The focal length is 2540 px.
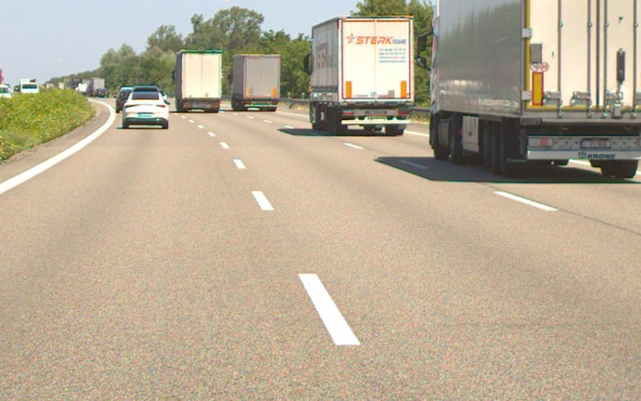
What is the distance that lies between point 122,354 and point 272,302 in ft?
11.6

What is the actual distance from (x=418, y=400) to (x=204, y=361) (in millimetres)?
2074

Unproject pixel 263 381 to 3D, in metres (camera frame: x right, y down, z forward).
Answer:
(-0.29, 0.93, 13.27)

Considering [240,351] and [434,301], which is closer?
[240,351]

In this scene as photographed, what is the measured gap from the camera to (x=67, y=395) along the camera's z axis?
12.7 metres

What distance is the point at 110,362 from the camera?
1418cm

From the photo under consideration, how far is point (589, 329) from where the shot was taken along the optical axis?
16.4m

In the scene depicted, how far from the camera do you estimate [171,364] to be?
46.5 feet

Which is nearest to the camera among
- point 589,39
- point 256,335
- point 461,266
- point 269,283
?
point 256,335

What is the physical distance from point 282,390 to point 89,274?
7.70m

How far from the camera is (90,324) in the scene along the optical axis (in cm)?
1646

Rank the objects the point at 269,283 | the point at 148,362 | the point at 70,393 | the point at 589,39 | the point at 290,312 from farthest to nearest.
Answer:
the point at 589,39, the point at 269,283, the point at 290,312, the point at 148,362, the point at 70,393

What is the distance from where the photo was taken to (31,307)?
17.8 meters

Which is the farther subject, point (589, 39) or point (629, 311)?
point (589, 39)

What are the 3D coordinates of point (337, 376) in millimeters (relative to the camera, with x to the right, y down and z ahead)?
(91, 935, 13652)

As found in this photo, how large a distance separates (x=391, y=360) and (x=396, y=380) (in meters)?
0.99

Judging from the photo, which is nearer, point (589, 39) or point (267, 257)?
point (267, 257)

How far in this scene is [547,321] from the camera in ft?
55.5

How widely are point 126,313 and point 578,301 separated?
3333mm

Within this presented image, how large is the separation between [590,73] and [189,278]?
2221 cm

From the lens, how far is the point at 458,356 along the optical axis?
14.6 m

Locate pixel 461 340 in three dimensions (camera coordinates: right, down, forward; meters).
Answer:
(0.86, 0.85, 15.55)

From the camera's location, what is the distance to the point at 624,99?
41595 mm
